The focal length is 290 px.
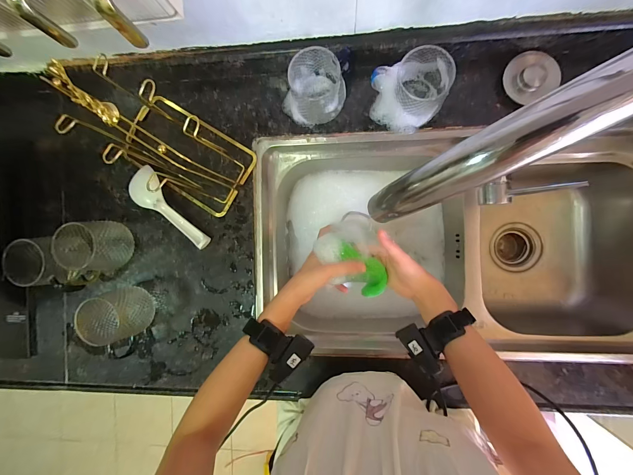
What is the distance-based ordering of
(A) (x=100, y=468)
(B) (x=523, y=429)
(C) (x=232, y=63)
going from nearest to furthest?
(B) (x=523, y=429), (C) (x=232, y=63), (A) (x=100, y=468)

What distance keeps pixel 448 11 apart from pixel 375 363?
0.56 metres

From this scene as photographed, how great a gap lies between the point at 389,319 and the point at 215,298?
353mm

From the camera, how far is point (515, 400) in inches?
12.60

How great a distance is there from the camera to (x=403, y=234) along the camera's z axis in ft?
2.06

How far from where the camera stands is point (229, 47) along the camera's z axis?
18.29 inches

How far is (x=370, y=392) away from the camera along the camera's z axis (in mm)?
370

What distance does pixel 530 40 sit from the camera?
0.44m

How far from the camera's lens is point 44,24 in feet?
0.92

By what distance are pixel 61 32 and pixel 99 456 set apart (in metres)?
1.78

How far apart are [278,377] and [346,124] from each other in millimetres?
418

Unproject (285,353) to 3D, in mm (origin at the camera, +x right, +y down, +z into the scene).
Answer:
(-43, 162, 398)

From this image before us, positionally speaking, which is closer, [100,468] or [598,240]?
[598,240]

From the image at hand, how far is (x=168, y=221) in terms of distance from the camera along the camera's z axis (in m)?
0.51

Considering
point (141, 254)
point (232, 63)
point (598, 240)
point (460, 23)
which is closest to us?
point (460, 23)

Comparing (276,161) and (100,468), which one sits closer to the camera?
(276,161)

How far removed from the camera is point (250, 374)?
1.223ft

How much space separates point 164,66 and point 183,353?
506 mm

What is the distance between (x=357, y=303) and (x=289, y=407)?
0.757 feet

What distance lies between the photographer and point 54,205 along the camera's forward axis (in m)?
0.55

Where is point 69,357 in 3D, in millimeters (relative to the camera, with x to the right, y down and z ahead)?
(-467, 227, 540)

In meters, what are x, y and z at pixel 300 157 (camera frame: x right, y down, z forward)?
(-0.029, -0.151, 0.536)

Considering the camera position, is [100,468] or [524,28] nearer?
[524,28]
